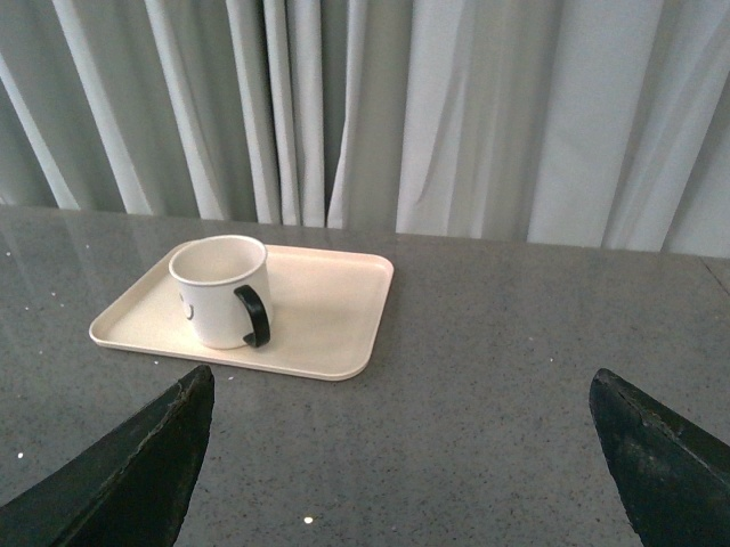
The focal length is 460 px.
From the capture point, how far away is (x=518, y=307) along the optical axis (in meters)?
0.53

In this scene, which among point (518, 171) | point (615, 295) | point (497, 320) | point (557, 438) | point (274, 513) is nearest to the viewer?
point (274, 513)

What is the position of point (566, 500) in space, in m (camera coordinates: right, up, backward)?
(0.145, -0.161, -0.326)

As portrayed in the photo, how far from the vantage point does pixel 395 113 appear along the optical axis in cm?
60.3

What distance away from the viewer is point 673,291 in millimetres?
555

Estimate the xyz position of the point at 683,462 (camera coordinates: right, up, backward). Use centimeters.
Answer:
(5.2, -3.0, -7.3)

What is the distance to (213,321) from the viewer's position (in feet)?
1.45

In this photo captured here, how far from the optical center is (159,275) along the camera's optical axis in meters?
0.58

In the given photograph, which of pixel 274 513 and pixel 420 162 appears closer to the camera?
pixel 274 513

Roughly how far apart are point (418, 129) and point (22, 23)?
1.879 ft

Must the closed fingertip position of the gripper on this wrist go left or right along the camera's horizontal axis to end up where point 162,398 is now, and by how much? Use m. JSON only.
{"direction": "left", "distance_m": 0.046}

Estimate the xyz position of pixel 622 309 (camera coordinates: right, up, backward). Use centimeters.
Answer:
(29.8, -3.5, -52.3)

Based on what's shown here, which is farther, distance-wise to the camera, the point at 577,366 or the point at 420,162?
the point at 420,162

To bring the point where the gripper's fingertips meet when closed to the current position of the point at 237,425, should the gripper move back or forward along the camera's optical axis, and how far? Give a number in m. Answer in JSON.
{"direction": "forward", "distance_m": 0.287}

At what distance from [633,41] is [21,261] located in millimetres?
822

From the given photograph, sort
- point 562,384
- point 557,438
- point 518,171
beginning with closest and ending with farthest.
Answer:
point 557,438, point 562,384, point 518,171

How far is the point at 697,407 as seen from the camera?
0.40 metres

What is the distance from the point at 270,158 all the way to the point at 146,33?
22.5cm

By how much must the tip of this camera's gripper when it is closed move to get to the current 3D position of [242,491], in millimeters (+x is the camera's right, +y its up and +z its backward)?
(-99, -136, -236)

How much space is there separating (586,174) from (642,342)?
0.732 ft

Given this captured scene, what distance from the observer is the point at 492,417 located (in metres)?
0.39

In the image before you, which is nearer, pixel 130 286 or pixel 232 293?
pixel 232 293

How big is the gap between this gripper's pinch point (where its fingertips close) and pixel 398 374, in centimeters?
34.5

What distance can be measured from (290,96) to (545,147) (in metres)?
0.33

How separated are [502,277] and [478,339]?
0.14m

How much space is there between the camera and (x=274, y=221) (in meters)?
0.72

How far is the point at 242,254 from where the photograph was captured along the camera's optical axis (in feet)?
1.58
